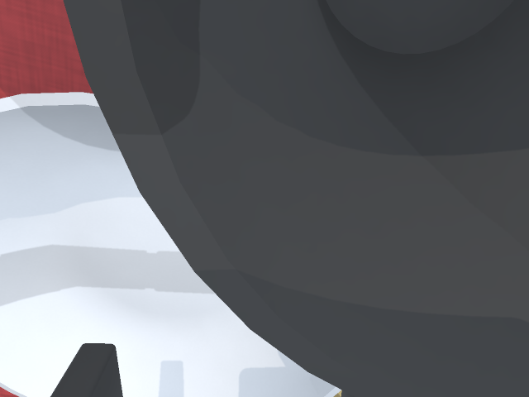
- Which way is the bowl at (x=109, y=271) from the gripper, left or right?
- Left
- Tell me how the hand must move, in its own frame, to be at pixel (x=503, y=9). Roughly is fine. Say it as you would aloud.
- Right seven centimetres, then up ten centimetres, then forward two centimetres
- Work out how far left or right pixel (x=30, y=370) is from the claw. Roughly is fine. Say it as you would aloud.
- Left nine centimetres
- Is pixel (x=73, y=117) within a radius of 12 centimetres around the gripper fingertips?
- Yes
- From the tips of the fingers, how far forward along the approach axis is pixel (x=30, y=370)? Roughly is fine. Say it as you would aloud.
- Five centimetres
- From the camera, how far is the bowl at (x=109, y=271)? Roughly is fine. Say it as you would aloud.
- Seventeen centimetres
